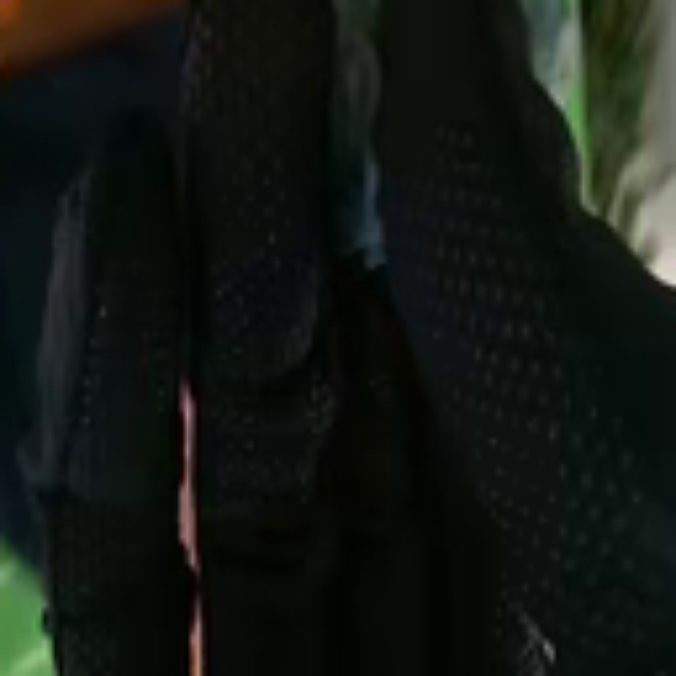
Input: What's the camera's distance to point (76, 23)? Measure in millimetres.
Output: 298 mm
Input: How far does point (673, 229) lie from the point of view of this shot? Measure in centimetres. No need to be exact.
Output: 301 cm
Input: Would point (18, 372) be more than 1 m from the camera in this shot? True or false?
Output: false
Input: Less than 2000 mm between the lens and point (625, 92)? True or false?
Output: false
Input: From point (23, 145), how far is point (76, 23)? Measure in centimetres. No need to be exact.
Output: 36 cm
